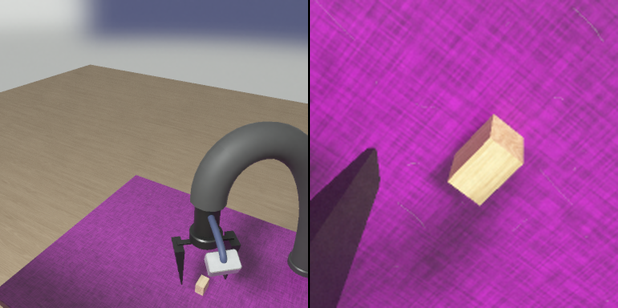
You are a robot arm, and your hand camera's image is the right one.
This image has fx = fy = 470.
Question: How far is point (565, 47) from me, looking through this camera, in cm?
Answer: Estimated at 24.5 centimeters.

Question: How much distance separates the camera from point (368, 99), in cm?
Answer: It's about 27.6 centimeters away.

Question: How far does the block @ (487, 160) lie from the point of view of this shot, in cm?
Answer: 25.2 centimeters or so.

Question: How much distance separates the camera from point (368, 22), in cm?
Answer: I'd say 25.2 centimeters.

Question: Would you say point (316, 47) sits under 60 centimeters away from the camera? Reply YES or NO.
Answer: YES

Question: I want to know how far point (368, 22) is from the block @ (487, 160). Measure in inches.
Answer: roughly 3.9 inches

